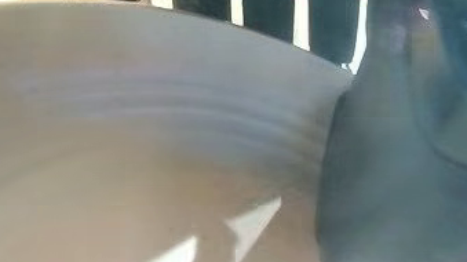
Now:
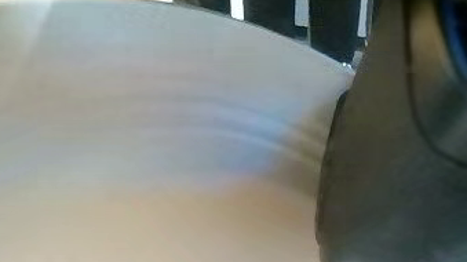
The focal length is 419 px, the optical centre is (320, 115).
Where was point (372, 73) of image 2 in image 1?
on the gripper
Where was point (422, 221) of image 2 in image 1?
on the gripper
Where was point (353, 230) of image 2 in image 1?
on the gripper
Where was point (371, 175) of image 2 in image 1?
on the gripper
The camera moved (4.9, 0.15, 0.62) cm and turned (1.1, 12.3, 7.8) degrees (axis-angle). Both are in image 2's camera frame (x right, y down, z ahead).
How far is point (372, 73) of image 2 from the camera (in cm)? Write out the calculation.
In image 1: it moves with the camera, so can't triangulate
Depth by eye ≈ 6.0 cm
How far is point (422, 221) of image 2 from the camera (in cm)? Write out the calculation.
In image 1: it moves with the camera, so can't triangulate
Depth by eye ≈ 6.4 cm
